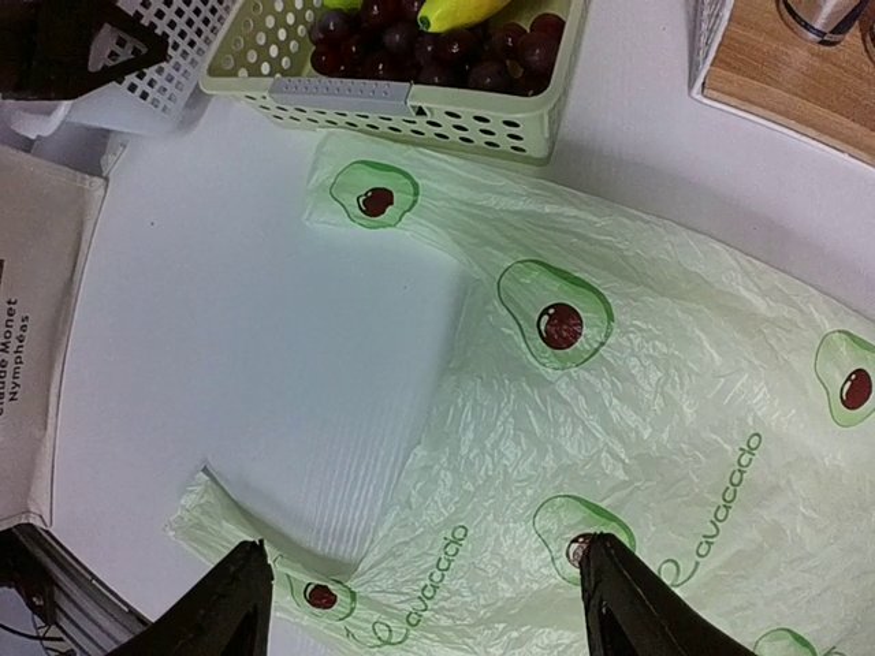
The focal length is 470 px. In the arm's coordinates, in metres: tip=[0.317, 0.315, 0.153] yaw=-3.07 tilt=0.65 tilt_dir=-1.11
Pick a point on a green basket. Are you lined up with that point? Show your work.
Green basket: at (260, 60)
Going straight down, the gripper lands at: (506, 461)
Error right in the picture ≈ -0.139 m
Error up in the picture ≈ 0.253 m
Picture right, in the arm's axes = (cos(yaw), sin(yaw)) = (cos(-3.07), sin(-3.07)) = (-0.997, -0.072)
Picture up, in the arm's axes = (-sin(yaw), cos(yaw)) = (0.072, -0.997)
Move = error right × picture right + error up × picture up = -0.139 × (-0.997, -0.072) + 0.253 × (0.072, -0.997) = (0.157, -0.242) m
Target = tip + move = (0.317, 0.315) + (0.157, -0.242) = (0.474, 0.073) m
Length of the move = √(0.157² + (-0.242)²) = 0.288 m
Lined up (within 0.02 m)? 0.288 ≥ 0.02, so no
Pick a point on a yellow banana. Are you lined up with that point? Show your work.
Yellow banana: at (460, 17)
Going straight down, the gripper lands at: (506, 461)
Error right in the picture ≈ -0.001 m
Error up in the picture ≈ 0.224 m
Picture right, in the arm's axes = (cos(yaw), sin(yaw)) = (cos(-3.07), sin(-3.07)) = (-0.997, -0.072)
Picture up, in the arm's axes = (-sin(yaw), cos(yaw)) = (0.072, -0.997)
Move = error right × picture right + error up × picture up = -0.001 × (-0.997, -0.072) + 0.224 × (0.072, -0.997) = (0.017, -0.223) m
Target = tip + move = (0.317, 0.315) + (0.017, -0.223) = (0.334, 0.092) m
Length of the move = √(0.017² + (-0.223)²) = 0.224 m
Lined up (within 0.02 m)? 0.224 ≥ 0.02, so no
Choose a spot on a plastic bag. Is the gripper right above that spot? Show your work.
Plastic bag: at (648, 388)
Going straight down, the gripper lands at: (506, 461)
Error right in the picture ≈ 0.077 m
Error up in the picture ≈ 0.036 m
Picture right, in the arm's axes = (cos(yaw), sin(yaw)) = (cos(-3.07), sin(-3.07)) = (-0.997, -0.072)
Picture up, in the arm's axes = (-sin(yaw), cos(yaw)) = (0.072, -0.997)
Move = error right × picture right + error up × picture up = 0.077 × (-0.997, -0.072) + 0.036 × (0.072, -0.997) = (-0.074, -0.041) m
Target = tip + move = (0.317, 0.315) + (-0.074, -0.041) = (0.243, 0.274) m
Length of the move = √((-0.074)² + (-0.041)²) = 0.085 m
Lined up (within 0.02 m)? 0.085 ≥ 0.02, so no
